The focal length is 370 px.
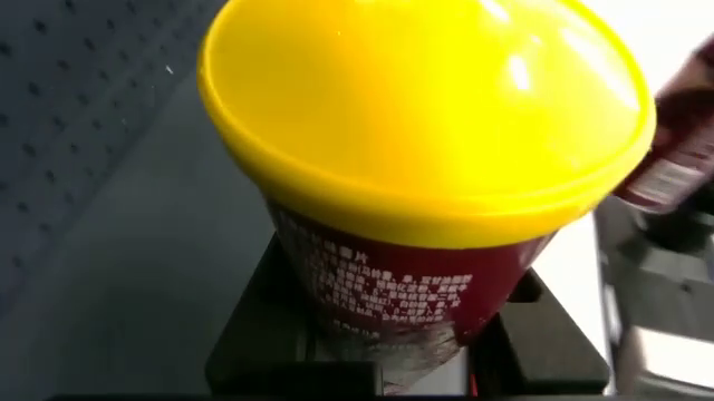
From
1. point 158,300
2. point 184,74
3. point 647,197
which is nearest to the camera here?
point 158,300

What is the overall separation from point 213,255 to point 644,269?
20.49 inches

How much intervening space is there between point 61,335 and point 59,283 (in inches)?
1.39

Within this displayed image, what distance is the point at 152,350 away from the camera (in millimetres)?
218

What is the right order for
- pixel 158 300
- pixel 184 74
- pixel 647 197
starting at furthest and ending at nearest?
1. pixel 184 74
2. pixel 647 197
3. pixel 158 300

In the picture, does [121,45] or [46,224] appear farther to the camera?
[121,45]

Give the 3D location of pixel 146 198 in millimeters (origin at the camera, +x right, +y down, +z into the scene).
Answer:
(-160, -7, 277)

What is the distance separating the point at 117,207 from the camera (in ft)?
0.884

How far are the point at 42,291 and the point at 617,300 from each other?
57.2 centimetres

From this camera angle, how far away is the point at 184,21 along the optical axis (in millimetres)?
363

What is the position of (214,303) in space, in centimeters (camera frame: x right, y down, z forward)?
(-9.3, 6.3, 23.8)

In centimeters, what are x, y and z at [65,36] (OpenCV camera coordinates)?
(-18.8, -11.1, 23.5)

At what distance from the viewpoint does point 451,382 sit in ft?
0.746

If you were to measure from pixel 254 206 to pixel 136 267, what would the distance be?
3.53 inches

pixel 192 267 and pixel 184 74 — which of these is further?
pixel 184 74

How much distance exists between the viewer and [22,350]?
210mm

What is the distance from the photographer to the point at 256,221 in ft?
0.911

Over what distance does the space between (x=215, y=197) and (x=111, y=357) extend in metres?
0.124

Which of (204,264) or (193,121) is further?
(193,121)

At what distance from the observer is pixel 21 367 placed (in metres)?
0.206

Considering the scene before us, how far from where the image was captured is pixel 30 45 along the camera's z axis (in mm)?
214

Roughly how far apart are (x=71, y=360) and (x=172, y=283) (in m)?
0.065

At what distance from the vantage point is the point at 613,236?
1.656ft
